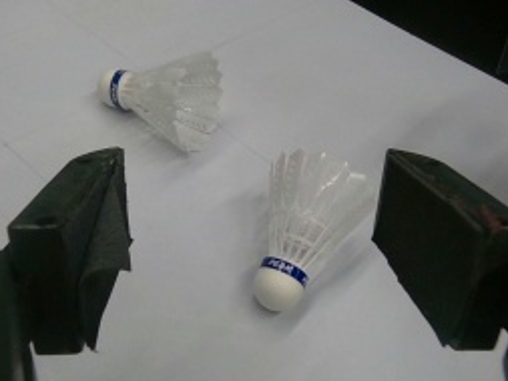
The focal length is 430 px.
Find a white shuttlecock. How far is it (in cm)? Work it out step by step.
Location: (173, 93)
Edge pixels: (156, 68), (171, 141)
Apparent span = √((171 - 156)² + (141 - 68)²) = 75 px
Real span ≈ 4.4 cm
Distance = focal length × real span / apparent span = 430 × 4.4 / 75 = 25.2 cm
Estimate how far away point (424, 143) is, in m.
0.341
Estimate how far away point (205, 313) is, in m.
0.219
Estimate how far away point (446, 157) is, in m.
0.335
